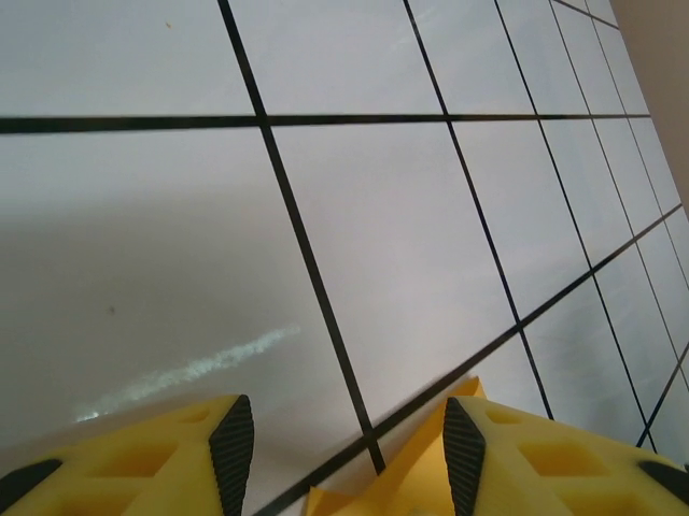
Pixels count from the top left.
As the crow flies, the paper at (425, 477) to the pale scuff at (184, 371) is 84 mm.
Out of the paper at (425, 477) and the pale scuff at (184, 371), closest to the camera is the pale scuff.
From the lens, the spot at pixel (405, 90) is about 178 mm away.
Along the camera's viewing axis, the spot at pixel (418, 224) is 163 mm out.
Checking the spot at pixel (37, 212) against the spot at pixel (577, 263), the farther from the camera turns out to be the spot at pixel (577, 263).
From where the picture was taken, the spot at pixel (506, 123) is about 231 mm away.
Comparing the spot at pixel (484, 491) with the spot at pixel (518, 361), the nearer to the camera is the spot at pixel (484, 491).
